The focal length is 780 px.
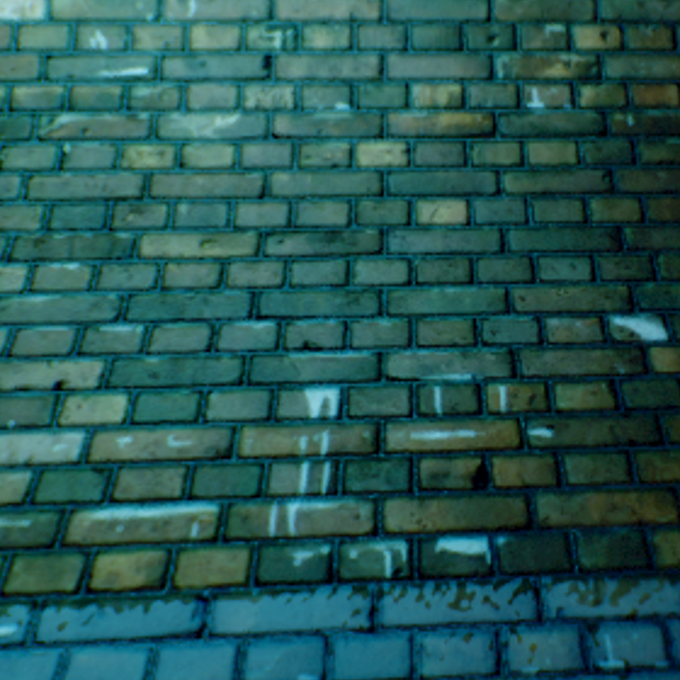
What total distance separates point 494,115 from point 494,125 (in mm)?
31

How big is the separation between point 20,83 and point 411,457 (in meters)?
1.54

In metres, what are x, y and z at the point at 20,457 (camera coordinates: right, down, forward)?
(-0.65, 0.25, 1.79)

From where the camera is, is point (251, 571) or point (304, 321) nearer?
point (251, 571)

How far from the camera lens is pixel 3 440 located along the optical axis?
5.99ft

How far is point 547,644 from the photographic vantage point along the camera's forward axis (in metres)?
1.40

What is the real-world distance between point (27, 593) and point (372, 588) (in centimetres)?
64

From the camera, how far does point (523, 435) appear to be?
1.67 meters

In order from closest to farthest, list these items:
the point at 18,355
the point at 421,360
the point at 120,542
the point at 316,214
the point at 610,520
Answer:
1. the point at 610,520
2. the point at 120,542
3. the point at 421,360
4. the point at 18,355
5. the point at 316,214

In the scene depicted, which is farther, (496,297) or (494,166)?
(494,166)

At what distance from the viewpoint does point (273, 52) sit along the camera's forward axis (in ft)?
7.39

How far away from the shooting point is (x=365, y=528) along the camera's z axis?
1.59m

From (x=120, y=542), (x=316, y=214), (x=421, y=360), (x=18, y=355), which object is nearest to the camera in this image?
(x=120, y=542)

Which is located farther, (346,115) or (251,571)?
(346,115)

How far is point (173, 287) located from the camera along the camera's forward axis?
2.02 meters

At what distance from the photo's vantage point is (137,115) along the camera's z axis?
88.5 inches

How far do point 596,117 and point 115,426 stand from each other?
148 centimetres

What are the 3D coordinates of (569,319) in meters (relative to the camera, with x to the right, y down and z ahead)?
(0.57, -0.05, 1.84)

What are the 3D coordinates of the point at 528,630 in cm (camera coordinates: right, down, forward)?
(36, 54, 142)

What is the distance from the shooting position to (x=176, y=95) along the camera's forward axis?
7.40 feet

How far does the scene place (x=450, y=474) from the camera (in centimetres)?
164

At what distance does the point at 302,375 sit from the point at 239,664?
24.9 inches

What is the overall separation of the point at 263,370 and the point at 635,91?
130 centimetres
